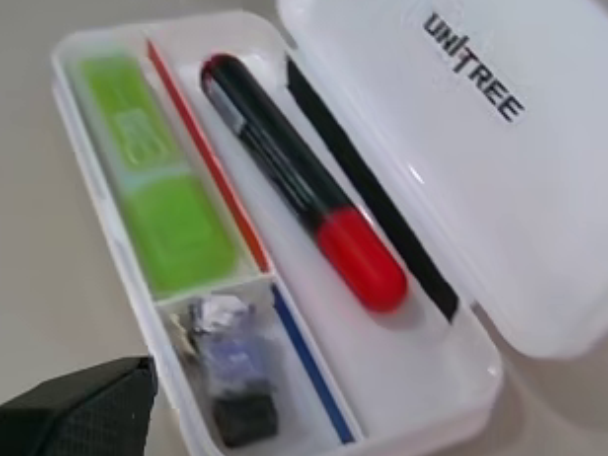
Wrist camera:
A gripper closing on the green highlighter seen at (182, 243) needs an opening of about 0.03m.
